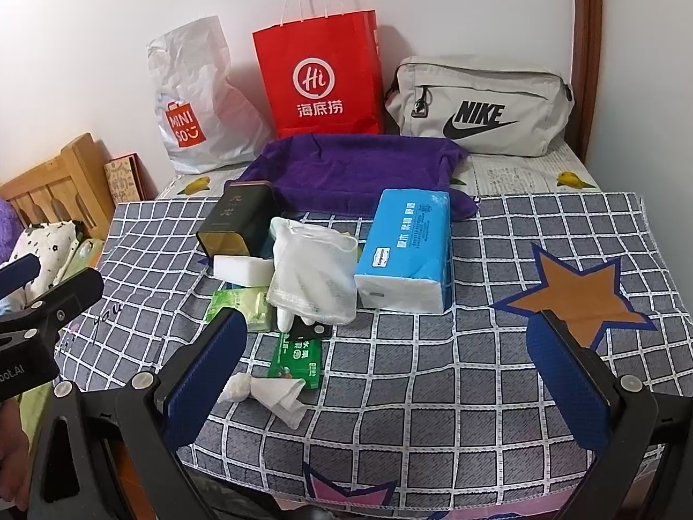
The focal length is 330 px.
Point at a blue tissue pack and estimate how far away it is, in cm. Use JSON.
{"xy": [405, 266], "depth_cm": 32.5}
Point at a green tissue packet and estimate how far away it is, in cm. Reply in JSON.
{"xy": [295, 360], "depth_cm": 30.5}
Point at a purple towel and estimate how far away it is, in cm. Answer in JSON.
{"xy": [333, 173], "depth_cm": 58.5}
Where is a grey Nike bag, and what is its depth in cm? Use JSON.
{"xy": [491, 106], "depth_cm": 56.8}
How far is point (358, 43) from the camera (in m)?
0.547
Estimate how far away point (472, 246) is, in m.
0.415
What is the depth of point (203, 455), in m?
0.218
